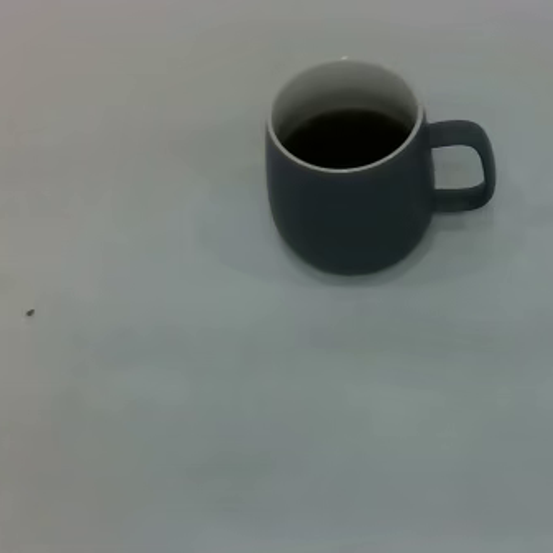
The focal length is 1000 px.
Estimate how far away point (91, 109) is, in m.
0.647
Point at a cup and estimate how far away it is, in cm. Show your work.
Position in the image: (344, 206)
Endpoints: (307, 70), (421, 241)
Span in the image = √((421 - 307)² + (241 - 70)²) = 206 px
Physical span ≈ 11.3 cm
Distance from the camera = focal length × physical span / span in the image = 1000 × 11.3 / 206 = 54.9 cm
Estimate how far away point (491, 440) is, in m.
0.529
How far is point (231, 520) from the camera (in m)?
0.509
